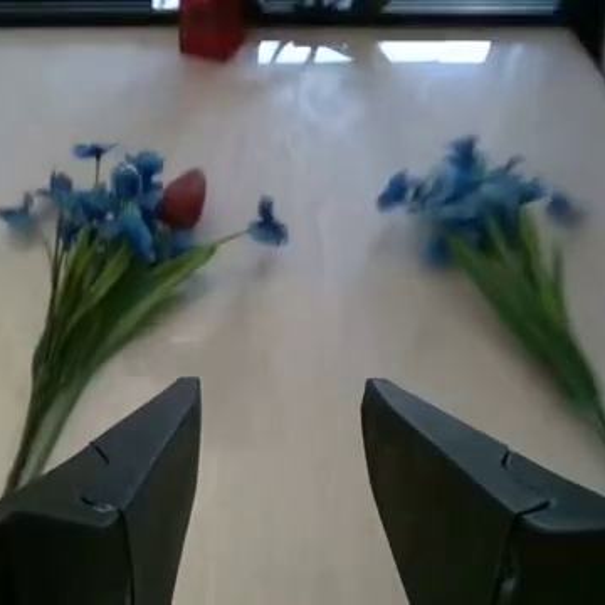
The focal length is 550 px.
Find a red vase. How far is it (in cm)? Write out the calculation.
Position in the image: (224, 34)
Endpoints: (180, 31), (244, 31)
Span in the image = 244 - 180 = 64 px
Real span ≈ 6.5 cm
Distance from the camera = focal length · real span / span in the image = 550 · 6.5 / 64 = 55.9 cm
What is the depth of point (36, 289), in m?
0.37
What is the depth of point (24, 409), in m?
0.32
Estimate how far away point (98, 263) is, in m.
0.35
